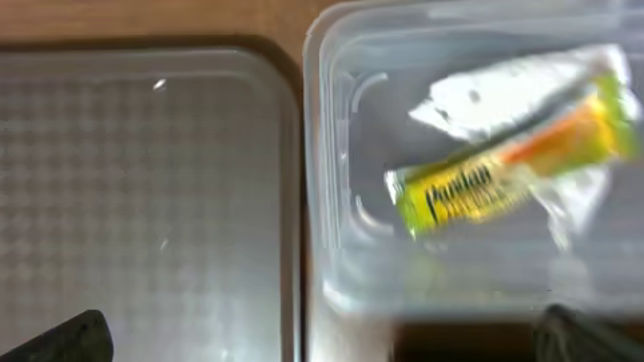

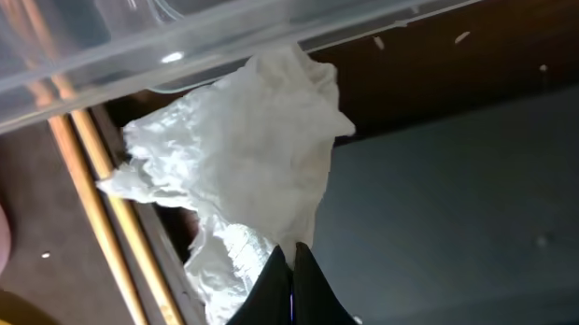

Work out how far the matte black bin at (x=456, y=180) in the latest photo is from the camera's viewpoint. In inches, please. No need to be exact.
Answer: 6 inches
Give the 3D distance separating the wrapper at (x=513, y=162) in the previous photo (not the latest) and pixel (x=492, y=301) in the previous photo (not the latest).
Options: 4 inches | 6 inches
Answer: 4 inches
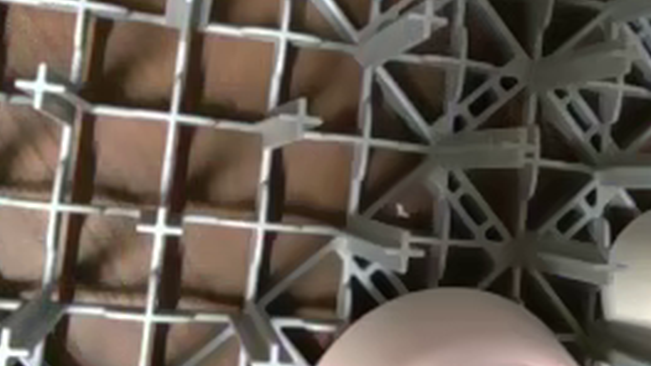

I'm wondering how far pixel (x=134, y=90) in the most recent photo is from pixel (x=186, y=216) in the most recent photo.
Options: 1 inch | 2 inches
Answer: 2 inches
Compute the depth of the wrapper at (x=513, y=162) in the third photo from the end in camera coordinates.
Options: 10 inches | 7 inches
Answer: 10 inches
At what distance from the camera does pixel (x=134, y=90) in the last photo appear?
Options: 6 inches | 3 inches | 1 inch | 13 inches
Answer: 13 inches
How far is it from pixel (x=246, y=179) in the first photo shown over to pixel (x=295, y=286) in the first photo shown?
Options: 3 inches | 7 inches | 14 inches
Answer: 3 inches
